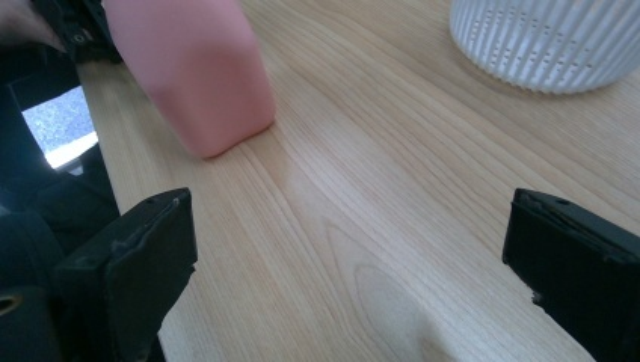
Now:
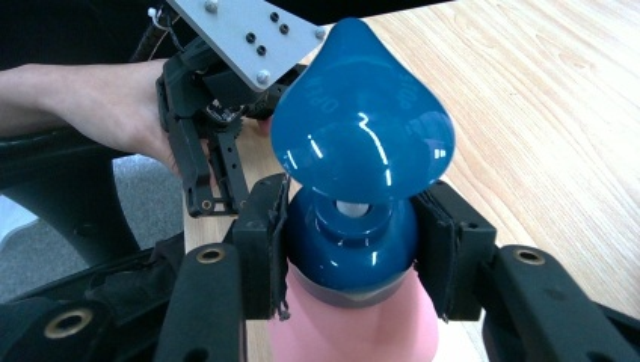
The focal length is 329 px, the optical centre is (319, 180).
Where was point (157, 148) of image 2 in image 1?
[33, 25]
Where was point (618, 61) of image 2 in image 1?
out of view
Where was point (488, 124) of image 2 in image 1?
out of view
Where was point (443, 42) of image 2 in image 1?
out of view
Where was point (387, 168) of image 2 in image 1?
out of view
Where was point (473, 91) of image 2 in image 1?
out of view
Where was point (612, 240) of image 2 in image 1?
[428, 15]
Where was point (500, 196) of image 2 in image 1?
[345, 14]
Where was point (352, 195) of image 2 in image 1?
moved
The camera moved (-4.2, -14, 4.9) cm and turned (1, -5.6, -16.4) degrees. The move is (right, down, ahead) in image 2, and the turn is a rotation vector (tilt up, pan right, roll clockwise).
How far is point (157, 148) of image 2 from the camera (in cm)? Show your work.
Match in image 1: (33, 25)
Lens distortion: small
Corrected for the turn = (33, 25) rotated by (-1, 5.6, 16.4) degrees = (136, -22)
Parallax in y = -22 - 148 = -170 px
Pixels from centre = -22 - 180 = -202 px
Depth = (focal length * move down - pixels from centre * move ahead) / parallax = (329 * (-14) - (-202) * 4.9) / (-170) = (-4606 - (-989.8)) / (-170) = -3616.2 / (-170) = 21.3 cm
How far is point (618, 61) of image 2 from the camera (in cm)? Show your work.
Match in image 1: out of view, so can't triangulate
Depth by eye ~ 33.1 cm
